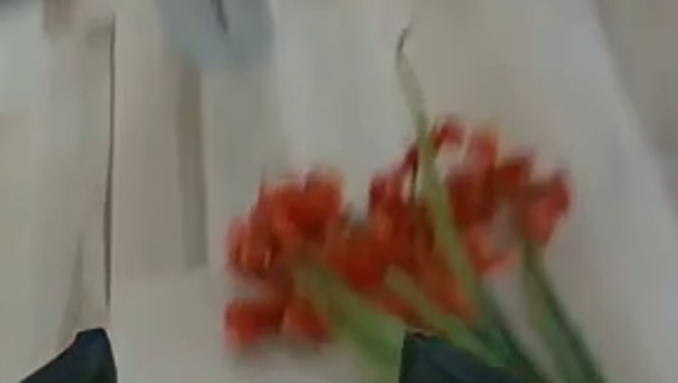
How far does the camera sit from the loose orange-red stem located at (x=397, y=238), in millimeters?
273 mm
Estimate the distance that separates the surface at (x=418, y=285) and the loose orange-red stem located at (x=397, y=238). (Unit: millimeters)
18 mm
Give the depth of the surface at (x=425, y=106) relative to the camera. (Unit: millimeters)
347 mm
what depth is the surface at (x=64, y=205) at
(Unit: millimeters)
334 mm
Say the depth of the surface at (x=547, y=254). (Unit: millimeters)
304 mm
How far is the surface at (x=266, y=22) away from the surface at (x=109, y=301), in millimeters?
156 mm
